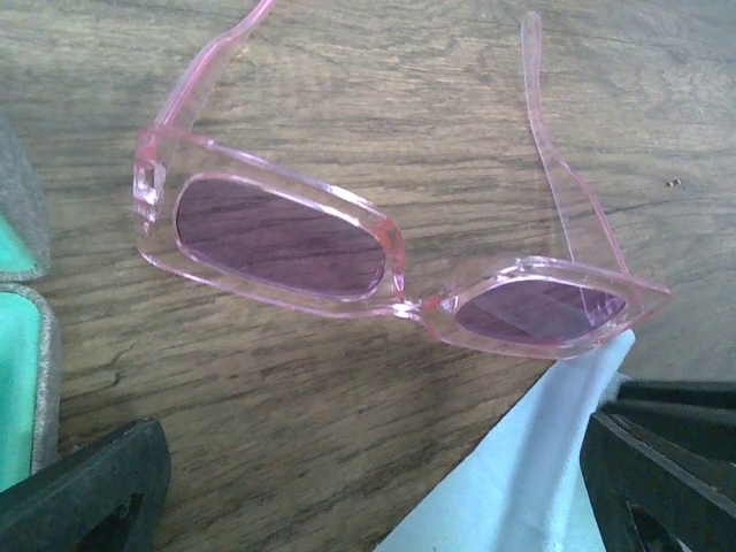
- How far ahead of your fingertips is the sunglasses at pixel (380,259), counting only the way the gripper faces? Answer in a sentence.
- The sunglasses at pixel (380,259) lies ahead of the gripper tips, along the gripper axis, by 2.5 inches.
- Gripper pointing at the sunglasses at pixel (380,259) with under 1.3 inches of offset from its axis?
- Yes.
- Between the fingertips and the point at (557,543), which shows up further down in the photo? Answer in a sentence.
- The point at (557,543) is further down in the photo.
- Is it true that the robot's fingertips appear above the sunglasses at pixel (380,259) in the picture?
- No.
